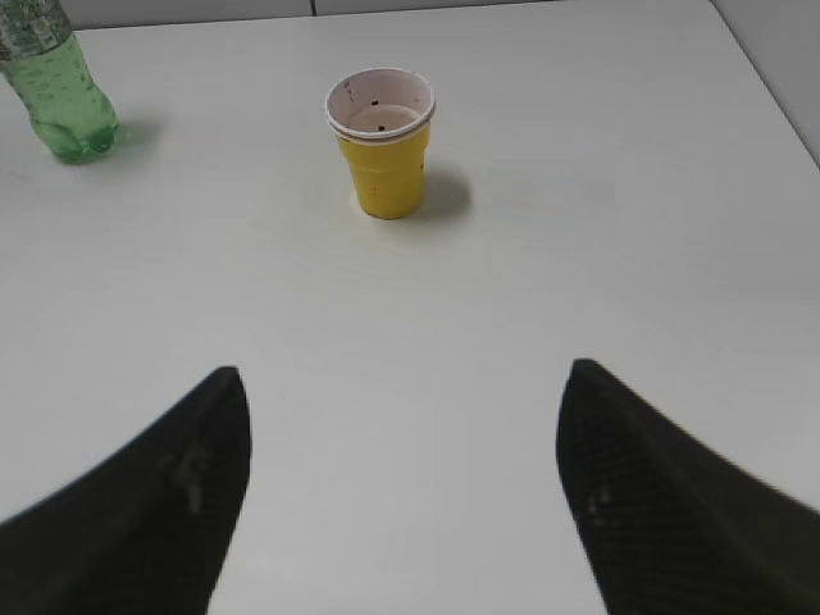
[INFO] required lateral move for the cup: left
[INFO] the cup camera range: 43.7 centimetres
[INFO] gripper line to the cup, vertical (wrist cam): up: 0.3 centimetres
